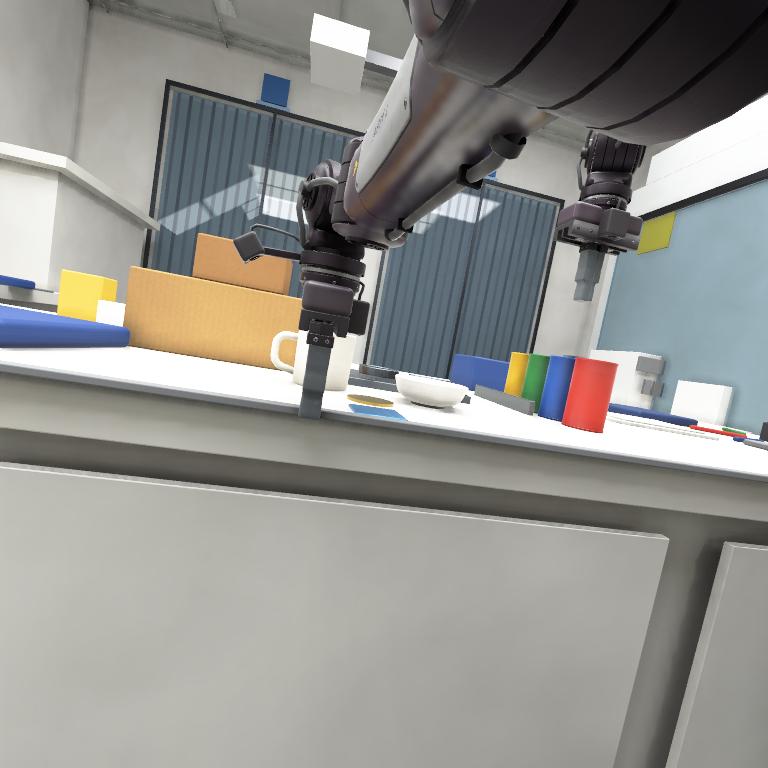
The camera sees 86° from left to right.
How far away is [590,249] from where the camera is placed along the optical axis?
23.92 inches

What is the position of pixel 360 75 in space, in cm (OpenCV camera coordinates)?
(-11.8, -155.1, 206.3)

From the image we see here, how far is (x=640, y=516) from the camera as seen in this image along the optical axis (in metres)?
0.57

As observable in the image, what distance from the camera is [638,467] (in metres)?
0.50

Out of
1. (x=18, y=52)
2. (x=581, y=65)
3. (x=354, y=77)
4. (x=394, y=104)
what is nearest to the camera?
(x=581, y=65)

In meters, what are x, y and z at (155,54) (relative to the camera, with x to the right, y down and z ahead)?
(-1.715, -2.473, 3.080)

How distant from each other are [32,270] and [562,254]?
12.639 feet

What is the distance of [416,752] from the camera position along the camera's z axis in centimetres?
50.6

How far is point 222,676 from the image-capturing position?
0.46 metres

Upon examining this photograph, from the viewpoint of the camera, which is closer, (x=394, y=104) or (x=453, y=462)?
(x=394, y=104)

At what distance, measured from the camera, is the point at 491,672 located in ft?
1.67

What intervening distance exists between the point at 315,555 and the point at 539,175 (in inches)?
160.60

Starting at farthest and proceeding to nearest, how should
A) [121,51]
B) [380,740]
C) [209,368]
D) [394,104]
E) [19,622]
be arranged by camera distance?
1. [121,51]
2. [209,368]
3. [380,740]
4. [19,622]
5. [394,104]

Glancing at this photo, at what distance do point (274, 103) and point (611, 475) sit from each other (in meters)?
3.73

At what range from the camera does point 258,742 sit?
1.544 feet

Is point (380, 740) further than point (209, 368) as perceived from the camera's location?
No

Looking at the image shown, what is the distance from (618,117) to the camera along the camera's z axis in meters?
0.11

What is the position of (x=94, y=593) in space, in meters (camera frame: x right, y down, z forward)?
(-0.298, 0.216, 0.422)

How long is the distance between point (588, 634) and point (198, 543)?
0.49 meters

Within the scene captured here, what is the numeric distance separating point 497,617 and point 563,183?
410.7 cm

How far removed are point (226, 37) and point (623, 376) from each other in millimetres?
3673

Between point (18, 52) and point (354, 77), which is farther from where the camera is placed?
point (18, 52)

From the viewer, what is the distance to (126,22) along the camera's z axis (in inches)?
119.17
